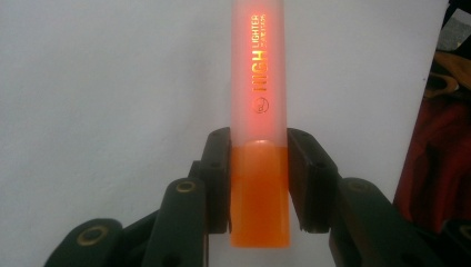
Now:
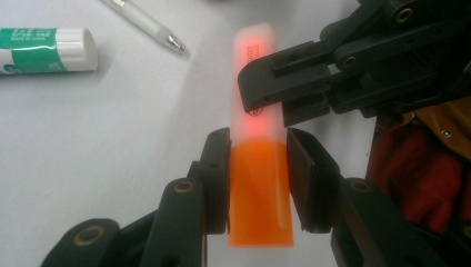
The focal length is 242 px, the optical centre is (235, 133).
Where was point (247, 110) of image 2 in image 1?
moved
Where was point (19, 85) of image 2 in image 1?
out of view
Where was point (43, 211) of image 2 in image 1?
[131, 67]
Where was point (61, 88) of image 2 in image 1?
out of view
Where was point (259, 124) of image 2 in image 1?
moved
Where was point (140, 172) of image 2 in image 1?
[213, 56]
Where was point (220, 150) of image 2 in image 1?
on the gripper
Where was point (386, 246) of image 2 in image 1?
on the gripper
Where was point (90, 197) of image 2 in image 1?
[170, 65]
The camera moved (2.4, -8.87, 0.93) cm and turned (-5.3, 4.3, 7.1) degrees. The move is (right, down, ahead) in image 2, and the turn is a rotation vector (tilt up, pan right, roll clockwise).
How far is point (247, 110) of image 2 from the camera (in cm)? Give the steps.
Same point in image 1: it moved, so can't triangulate
Estimated depth: about 9.2 cm
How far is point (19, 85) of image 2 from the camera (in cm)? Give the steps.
Same point in image 1: out of view, so can't triangulate
Estimated depth: about 14.7 cm
